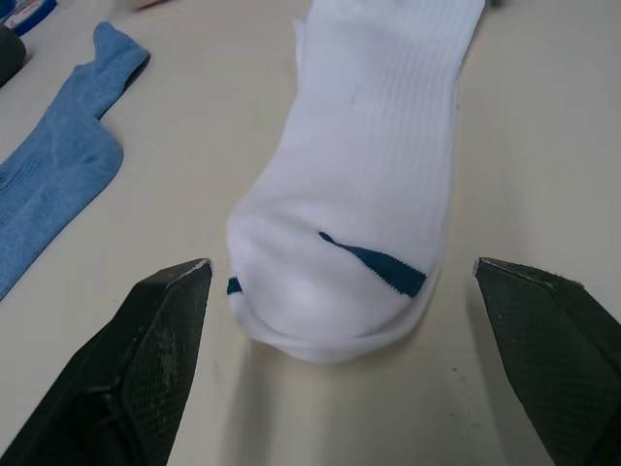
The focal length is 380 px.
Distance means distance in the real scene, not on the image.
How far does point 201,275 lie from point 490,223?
0.306ft

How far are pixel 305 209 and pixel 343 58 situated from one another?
0.324ft

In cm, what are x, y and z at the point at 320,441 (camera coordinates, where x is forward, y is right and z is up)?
(11.1, 0.3, -6.1)

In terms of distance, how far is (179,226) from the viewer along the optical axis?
0.19 metres

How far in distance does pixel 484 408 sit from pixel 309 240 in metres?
0.07

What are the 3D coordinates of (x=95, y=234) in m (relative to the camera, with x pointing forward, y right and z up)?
(0.215, -0.122, -0.001)

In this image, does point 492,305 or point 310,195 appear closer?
point 492,305

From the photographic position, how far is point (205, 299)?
9.8cm

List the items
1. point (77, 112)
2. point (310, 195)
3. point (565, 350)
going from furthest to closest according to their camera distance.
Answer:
point (77, 112) → point (310, 195) → point (565, 350)

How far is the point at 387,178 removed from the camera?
146mm

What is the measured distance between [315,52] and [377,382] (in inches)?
6.75

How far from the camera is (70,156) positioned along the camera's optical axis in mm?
247

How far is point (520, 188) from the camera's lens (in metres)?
0.13

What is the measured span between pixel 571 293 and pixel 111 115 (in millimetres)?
315

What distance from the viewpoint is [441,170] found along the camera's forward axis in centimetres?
14.1

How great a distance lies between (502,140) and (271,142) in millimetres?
105

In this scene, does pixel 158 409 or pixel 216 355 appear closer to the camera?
pixel 158 409

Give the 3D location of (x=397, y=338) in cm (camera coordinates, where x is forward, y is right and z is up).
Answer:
(11.5, 2.6, -3.2)

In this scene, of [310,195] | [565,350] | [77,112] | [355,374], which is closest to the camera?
[565,350]

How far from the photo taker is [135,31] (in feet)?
1.20

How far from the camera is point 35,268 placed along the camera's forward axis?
0.22m

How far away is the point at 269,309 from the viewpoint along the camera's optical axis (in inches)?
4.66

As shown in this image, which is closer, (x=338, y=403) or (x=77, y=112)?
(x=338, y=403)
